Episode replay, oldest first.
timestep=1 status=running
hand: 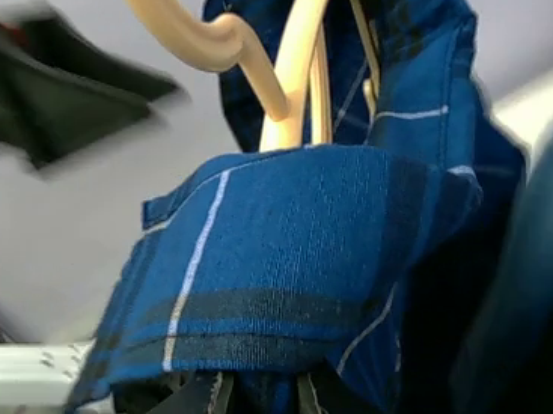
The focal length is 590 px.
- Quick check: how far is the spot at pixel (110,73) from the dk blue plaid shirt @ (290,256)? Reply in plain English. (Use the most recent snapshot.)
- Somewhere around 39.4 centimeters.
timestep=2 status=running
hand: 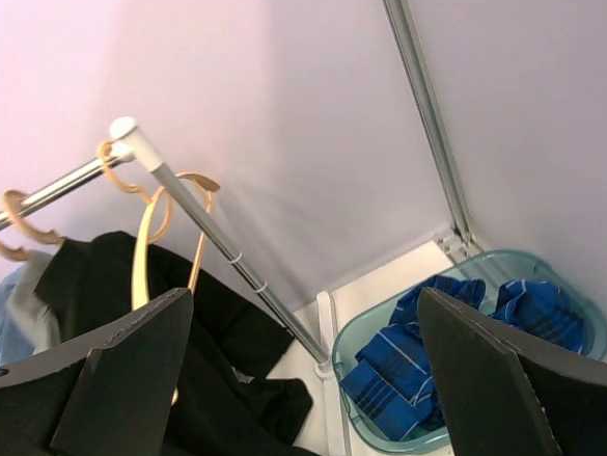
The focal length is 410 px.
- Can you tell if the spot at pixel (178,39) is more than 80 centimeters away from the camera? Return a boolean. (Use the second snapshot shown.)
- false
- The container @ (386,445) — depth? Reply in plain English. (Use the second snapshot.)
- Estimated at 52.7 centimeters.
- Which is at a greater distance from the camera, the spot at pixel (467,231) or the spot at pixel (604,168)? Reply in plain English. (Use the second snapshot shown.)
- The spot at pixel (467,231) is the more distant one.
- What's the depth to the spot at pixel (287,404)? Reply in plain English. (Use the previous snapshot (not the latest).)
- Estimated at 10.7 centimeters.
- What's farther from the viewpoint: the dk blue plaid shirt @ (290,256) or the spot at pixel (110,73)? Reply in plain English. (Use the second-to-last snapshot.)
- The spot at pixel (110,73) is more distant.
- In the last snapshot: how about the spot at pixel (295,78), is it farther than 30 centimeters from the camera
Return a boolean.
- true
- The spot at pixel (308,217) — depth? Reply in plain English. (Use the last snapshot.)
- Looks like 82.1 centimeters.
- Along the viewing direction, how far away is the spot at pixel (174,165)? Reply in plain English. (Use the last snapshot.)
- Its depth is about 70.9 centimeters.
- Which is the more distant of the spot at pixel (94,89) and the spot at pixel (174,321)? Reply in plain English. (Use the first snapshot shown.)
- The spot at pixel (94,89) lies farther out.
